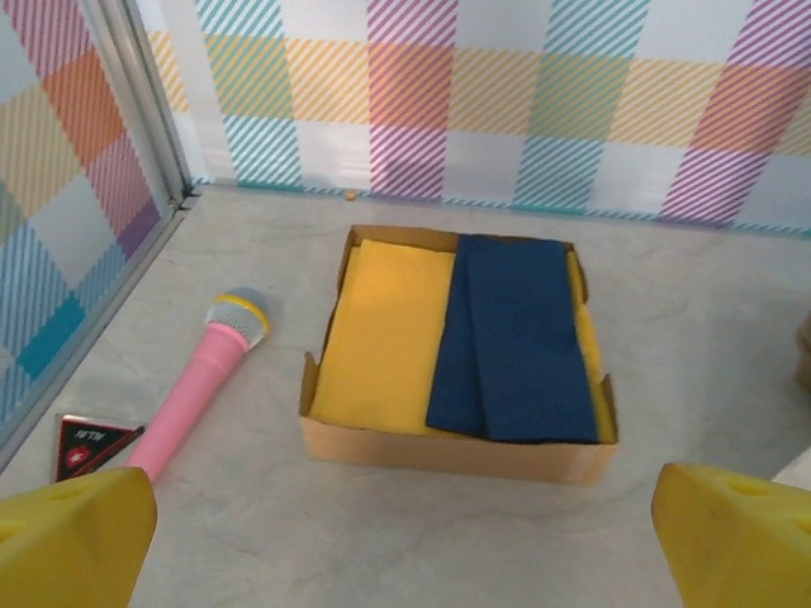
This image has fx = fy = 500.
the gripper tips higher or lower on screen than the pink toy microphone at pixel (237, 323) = lower
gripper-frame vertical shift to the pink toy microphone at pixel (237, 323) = 114 millimeters down
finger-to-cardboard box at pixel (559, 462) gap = 266 millimeters
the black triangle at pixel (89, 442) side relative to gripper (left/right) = left
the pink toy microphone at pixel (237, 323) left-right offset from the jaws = 128 millimeters left
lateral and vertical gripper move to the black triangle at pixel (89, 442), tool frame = 225 millimeters left, 174 millimeters down
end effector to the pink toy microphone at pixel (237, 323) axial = 281 millimeters
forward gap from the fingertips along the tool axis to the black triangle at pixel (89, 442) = 210 millimeters
